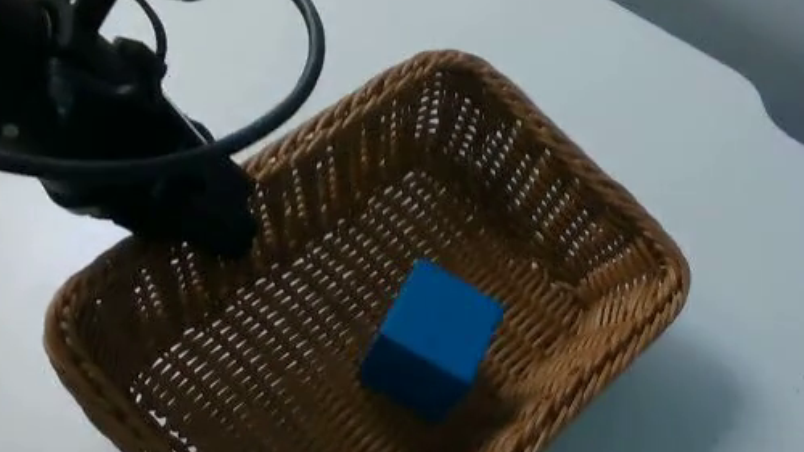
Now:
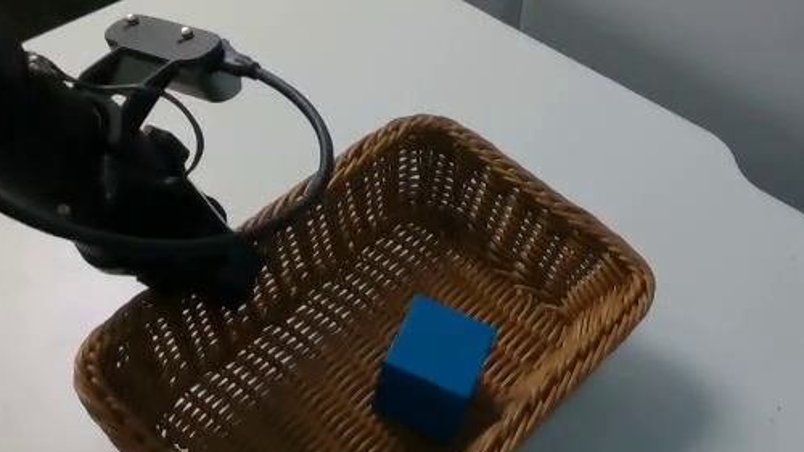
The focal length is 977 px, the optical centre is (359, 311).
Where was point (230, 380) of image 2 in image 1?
[216, 341]
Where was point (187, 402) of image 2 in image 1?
[166, 364]
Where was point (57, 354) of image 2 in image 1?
[29, 301]
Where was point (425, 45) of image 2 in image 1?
out of view
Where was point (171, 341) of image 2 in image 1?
[154, 295]
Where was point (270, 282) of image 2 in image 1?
[269, 231]
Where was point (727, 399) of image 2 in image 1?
[757, 391]
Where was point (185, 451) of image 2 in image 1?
[162, 420]
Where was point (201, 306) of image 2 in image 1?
[192, 256]
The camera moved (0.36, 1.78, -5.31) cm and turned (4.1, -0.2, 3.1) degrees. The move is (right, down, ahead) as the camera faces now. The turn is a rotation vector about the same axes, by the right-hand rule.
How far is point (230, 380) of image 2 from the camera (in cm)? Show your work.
In image 1: (216, 341)
Lens distortion: small
Corrected for the turn = (216, 341) rotated by (-4.1, 0.2, -3.1) degrees = (223, 419)
Parallax in y = 419 - 380 = 39 px
Pixels from centre = 419 - 311 = 108 px
Depth = (focal length × move down - pixels from centre × move ahead) / parallax = (977 × 1.78 - 108 × (-5.31)) / 39 = (1739.06 - (-573.48)) / 39 = 2312.54 / 39 = 59.3 cm
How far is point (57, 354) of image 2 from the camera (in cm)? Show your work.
In image 1: (29, 301)
Lens distortion: small
Corrected for the turn = (29, 301) rotated by (-4.1, 0.2, -3.1) degrees = (34, 389)
Parallax in y = 389 - 354 = 35 px
Pixels from centre = 389 - 311 = 78 px
Depth = (focal length × move down - pixels from centre × move ahead) / parallax = (977 × 1.78 - 78 × (-5.31)) / 35 = (1739.06 - (-414.18)) / 35 = 2153.24 / 35 = 61.5 cm
